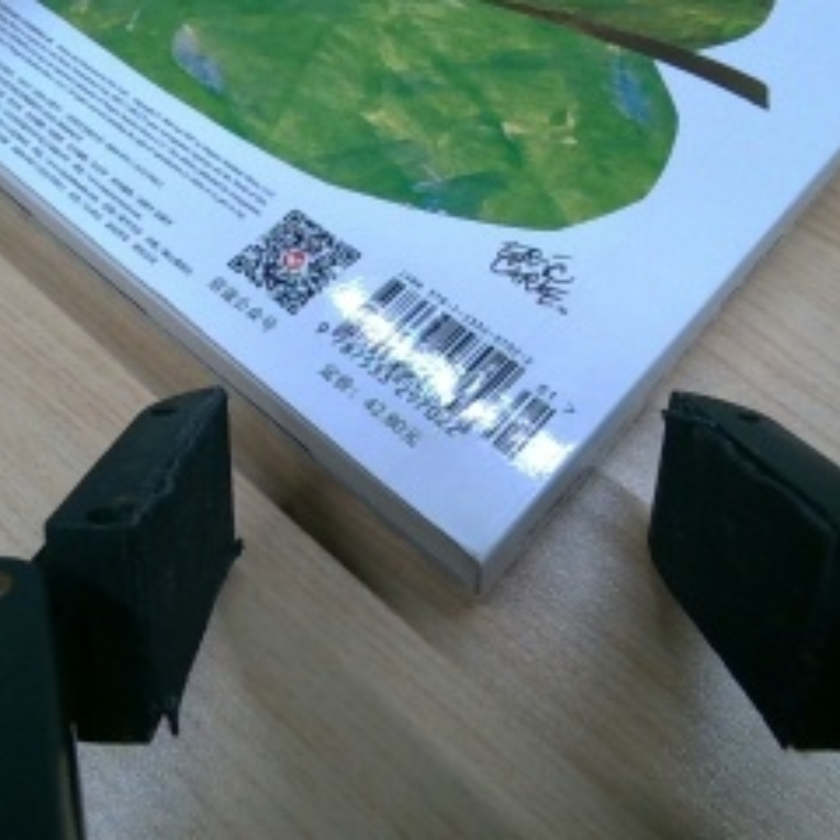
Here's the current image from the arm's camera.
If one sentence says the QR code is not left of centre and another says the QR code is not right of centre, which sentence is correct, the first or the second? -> the second
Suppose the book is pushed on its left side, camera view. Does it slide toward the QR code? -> no
